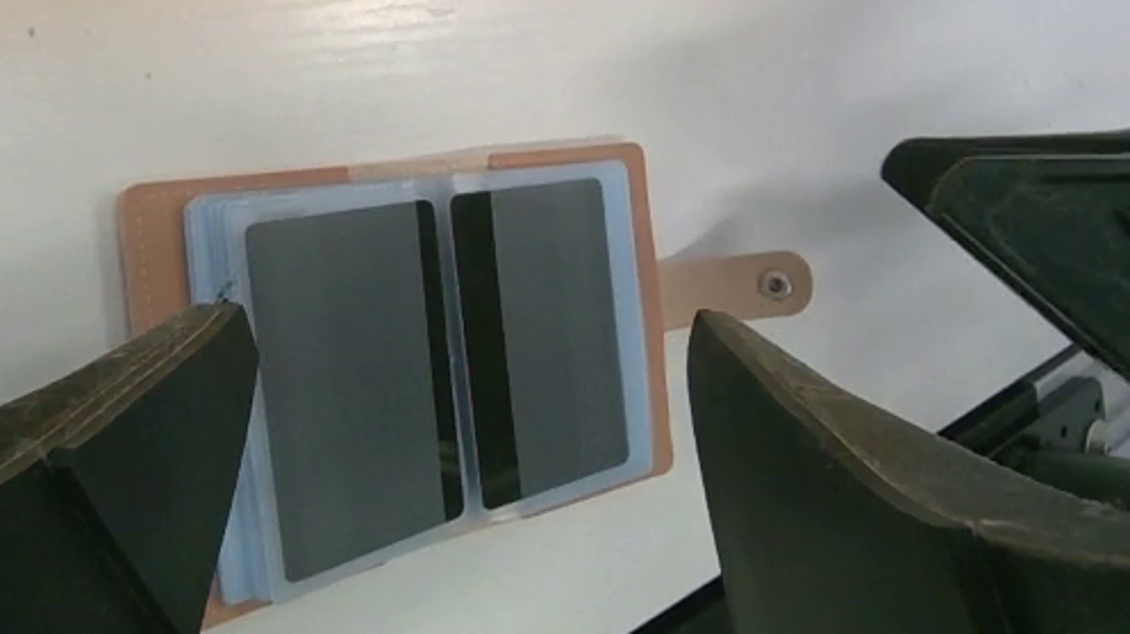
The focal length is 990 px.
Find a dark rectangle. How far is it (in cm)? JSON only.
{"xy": [346, 294], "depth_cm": 24.3}
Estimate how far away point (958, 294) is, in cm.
44.1
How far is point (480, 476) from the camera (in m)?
0.266
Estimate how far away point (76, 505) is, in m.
0.090
